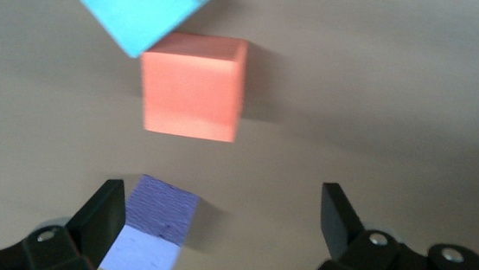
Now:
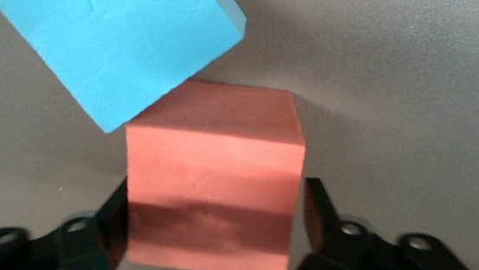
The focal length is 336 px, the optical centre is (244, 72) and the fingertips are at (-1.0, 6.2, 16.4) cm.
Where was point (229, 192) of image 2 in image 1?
[196, 88]
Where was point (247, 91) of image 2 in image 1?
[218, 39]
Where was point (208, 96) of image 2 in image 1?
[193, 41]
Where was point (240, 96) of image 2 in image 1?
[212, 41]
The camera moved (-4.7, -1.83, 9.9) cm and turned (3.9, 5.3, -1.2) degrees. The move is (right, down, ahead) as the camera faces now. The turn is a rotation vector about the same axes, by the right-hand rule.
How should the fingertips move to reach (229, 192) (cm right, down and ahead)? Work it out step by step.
In image 1: (196, 88)
Lens distortion: small
Without the rotation = (196, 88) rotated by (-3.9, -5.3, 1.2) degrees = (163, 110)
Shift in y = 110 - 192 = -82 px
Pixels from centre = 110 - 72 = 38 px
Depth = (focal length * move down - pixels from centre * move ahead) / shift = (336 * (-1.83) - 38 * 9.9) / (-82) = (-614.88 - 376.2) / (-82) = -991.08 / (-82) = 12.1 cm
Right of the camera = (x - centre x) * depth / focal length = (229 - 244) * 12.1 / 336 = -0.5 cm
Down from the camera = (y - centre y) * depth / focal length = (192 - 72) * 12.1 / 336 = 4.3 cm
Offset = (right, down, depth) - fingertips = (-0.5, 4.3, 12.1) - (-1.0, 6.2, 16.4) = (0.5, -1.9, -4.3) cm
If I closed now, would that point be between the fingertips? no
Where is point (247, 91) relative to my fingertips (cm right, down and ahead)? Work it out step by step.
In image 1: (218, 39)
Lens distortion: small
Without the rotation = (218, 39) rotated by (-3.9, -5.3, 1.2) degrees = (187, 61)
Shift in x = 187 - 247 = -60 px
Pixels from centre = 187 - 244 = -57 px
Depth = (focal length * move right - pixels from centre * move ahead) / shift = (336 * (-4.7) - (-57) * 9.9) / (-60) = (-1579.2 - (-564.3)) / (-60) = -1014.9 / (-60) = 16.9 cm
Right of the camera = (x - centre x) * depth / focal length = (247 - 244) * 16.9 / 336 = 0.2 cm
Down from the camera = (y - centre y) * depth / focal length = (91 - 72) * 16.9 / 336 = 1.0 cm
Offset = (right, down, depth) - fingertips = (0.2, 1.0, 16.9) - (-1.0, 6.2, 16.4) = (1.2, -5.2, 0.5) cm
If I closed now, would that point be between the fingertips? no
